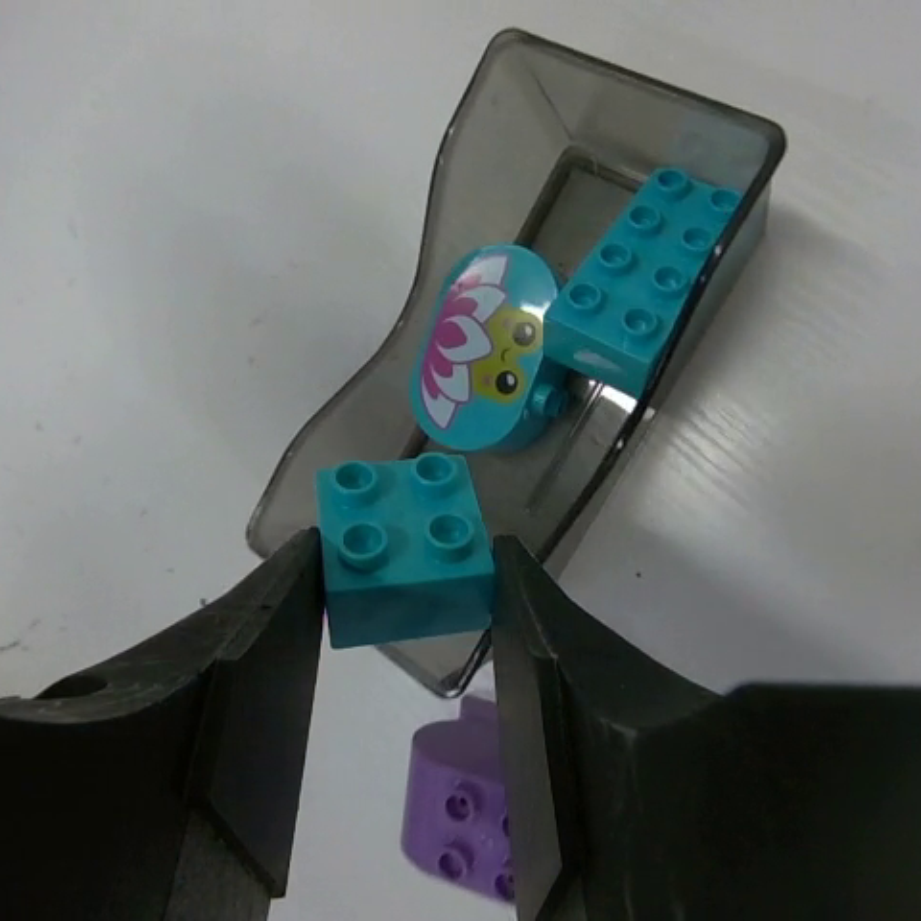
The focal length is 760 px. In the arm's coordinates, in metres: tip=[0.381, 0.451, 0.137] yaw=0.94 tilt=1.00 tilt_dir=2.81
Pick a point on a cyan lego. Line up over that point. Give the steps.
Cyan lego: pixel (405, 536)
Spot straight below the gripper: (407, 551)
Offset right in the image: about 0.003 m
Offset up in the image: about 0.003 m
Image right, in the arm's axes = (cos(yaw), sin(yaw)) = (cos(0.94), sin(0.94)) = (0.590, 0.808)
Image up, in the arm's axes = (-sin(yaw), cos(yaw)) = (-0.808, 0.590)
Move = offset right * image right + offset up * image up = 0.003 * (0.590, 0.808) + 0.003 * (-0.808, 0.590) = (-0.001, 0.004) m
Goal = tip + move = (0.381, 0.451) + (-0.001, 0.004) = (0.380, 0.455) m
Distance to move = sqrt((-0.001)^2 + 0.004^2) = 0.004 m
Lined up before the move (within 0.02 m)? 0.004 < 0.02, so yes
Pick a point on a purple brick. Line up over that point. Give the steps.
Purple brick: pixel (455, 826)
Spot straight below the gripper: (407, 551)
Offset right in the image: about -0.014 m, after correcting for the viewing angle (in raw pixels, the point is right of the landing spot)
Offset up in the image: about -0.076 m
Image right, in the arm's axes = (cos(yaw), sin(yaw)) = (cos(0.94), sin(0.94)) = (0.590, 0.808)
Image up, in the arm's axes = (-sin(yaw), cos(yaw)) = (-0.808, 0.590)
Move = offset right * image right + offset up * image up = -0.014 * (0.590, 0.808) + (-0.076) * (-0.808, 0.590) = (0.053, -0.056) m
Goal = tip + move = (0.381, 0.451) + (0.053, -0.056) = (0.434, 0.395) m
Distance to move = sqrt(0.053^2 + (-0.056)^2) = 0.077 m
Lined up before the move (within 0.02 m)? 0.077 >= 0.02, so no
